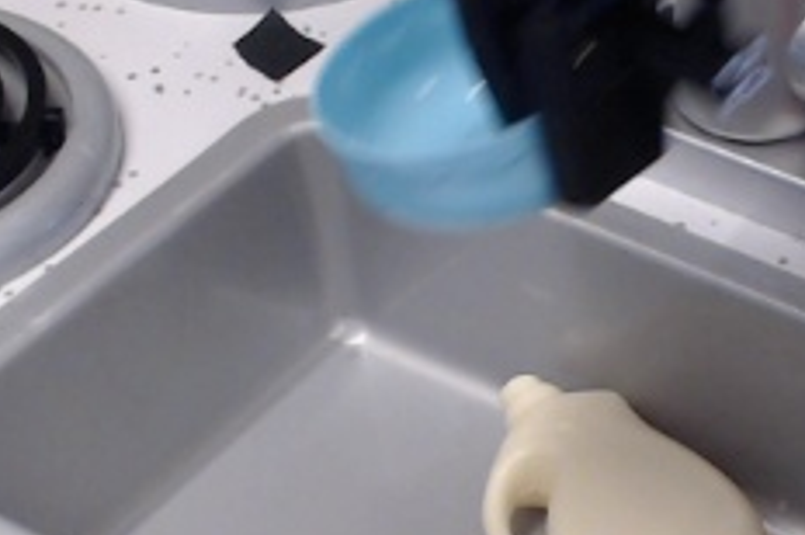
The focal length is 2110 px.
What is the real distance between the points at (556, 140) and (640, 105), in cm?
2.2
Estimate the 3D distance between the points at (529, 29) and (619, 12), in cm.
1.8
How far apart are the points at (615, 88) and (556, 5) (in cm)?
2.1
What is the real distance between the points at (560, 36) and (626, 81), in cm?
3.3
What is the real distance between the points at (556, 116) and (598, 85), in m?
0.01
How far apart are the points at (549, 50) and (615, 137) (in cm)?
3.5
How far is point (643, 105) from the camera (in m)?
0.44
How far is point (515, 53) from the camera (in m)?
0.43
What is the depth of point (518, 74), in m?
0.43
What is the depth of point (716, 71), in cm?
39.1
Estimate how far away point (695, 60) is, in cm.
39.3
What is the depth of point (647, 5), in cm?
40.8
